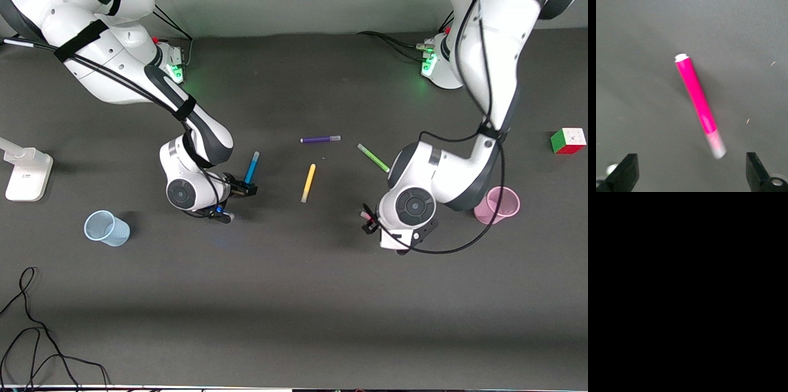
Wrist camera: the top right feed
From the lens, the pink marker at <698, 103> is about 8.5 in away.
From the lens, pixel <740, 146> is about 9.2 in away.
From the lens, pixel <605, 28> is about 9.0 in away.
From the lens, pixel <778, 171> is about 9.1 in away.
